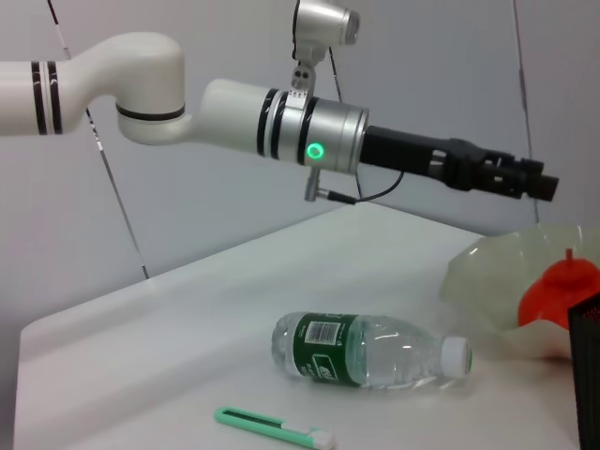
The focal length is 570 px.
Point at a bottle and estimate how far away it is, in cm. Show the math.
Location: (365, 350)
Edge pixels: (271, 345), (471, 358)
Size in pixels = sqrt((471 - 271)^2 + (358 - 345)^2) = 200 px
Real size: about 18.3 cm
Depth = focal length * real size / size in pixels = 570 * 18.3 / 200 = 52.2 cm
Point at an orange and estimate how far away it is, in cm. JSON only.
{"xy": [561, 286], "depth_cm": 47.9}
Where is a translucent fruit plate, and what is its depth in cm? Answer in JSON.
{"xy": [487, 282], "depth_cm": 58.1}
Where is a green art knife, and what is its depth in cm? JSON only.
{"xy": [272, 427], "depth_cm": 47.3}
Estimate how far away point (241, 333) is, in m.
0.665
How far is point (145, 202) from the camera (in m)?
0.905
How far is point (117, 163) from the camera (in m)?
0.876
